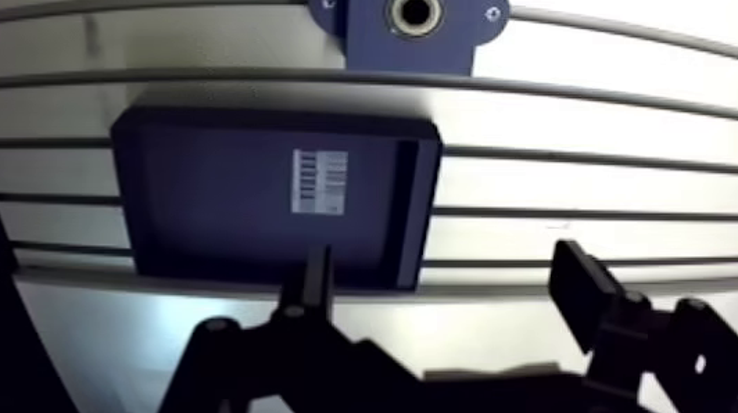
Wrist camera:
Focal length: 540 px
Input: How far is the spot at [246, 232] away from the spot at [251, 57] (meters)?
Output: I get 0.131 meters.
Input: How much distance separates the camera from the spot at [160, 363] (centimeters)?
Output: It's 45.6 centimeters away.
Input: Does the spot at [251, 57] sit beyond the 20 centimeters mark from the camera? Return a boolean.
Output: True
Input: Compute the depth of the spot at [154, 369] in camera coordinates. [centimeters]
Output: I'd estimate 46.1 centimeters.
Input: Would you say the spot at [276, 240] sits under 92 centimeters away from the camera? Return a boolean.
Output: True
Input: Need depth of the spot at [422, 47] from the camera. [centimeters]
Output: 29.2 centimeters from the camera.
